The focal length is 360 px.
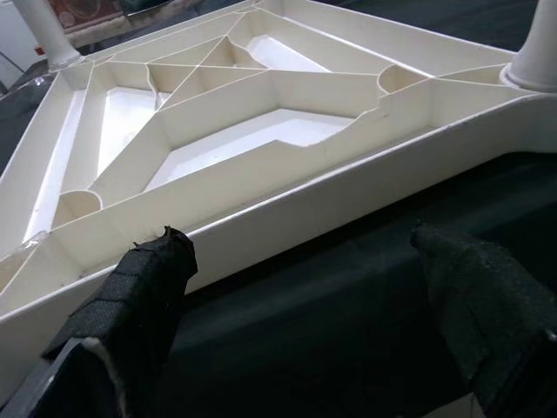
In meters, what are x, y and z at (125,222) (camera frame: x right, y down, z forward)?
(-0.070, 0.007, 0.160)

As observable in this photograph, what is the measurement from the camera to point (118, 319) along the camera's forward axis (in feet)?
0.208

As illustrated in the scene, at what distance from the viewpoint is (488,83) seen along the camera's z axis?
17.3cm

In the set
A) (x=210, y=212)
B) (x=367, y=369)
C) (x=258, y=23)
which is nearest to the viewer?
(x=367, y=369)

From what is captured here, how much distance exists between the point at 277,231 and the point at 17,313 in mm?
94

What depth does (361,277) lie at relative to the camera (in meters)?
0.142

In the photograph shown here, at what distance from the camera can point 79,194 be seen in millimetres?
179

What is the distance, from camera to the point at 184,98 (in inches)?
10.96

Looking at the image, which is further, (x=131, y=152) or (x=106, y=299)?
(x=131, y=152)

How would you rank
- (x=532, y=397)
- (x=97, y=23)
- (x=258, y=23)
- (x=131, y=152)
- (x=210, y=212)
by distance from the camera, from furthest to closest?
(x=97, y=23), (x=258, y=23), (x=131, y=152), (x=210, y=212), (x=532, y=397)

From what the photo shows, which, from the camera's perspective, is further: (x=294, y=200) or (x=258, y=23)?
(x=258, y=23)

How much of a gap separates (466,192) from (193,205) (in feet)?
0.410

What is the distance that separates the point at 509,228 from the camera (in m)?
0.140

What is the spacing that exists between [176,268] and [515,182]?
0.146 metres

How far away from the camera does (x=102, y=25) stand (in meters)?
0.947

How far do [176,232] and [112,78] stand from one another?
38.0 centimetres

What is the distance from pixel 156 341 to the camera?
75mm

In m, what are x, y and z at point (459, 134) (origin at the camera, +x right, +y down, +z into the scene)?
(0.073, -0.030, 0.143)

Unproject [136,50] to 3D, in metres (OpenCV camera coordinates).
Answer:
(-0.178, -0.194, 0.433)

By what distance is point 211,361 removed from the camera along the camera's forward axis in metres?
0.135

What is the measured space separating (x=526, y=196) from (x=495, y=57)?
80mm

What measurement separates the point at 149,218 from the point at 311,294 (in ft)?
0.267
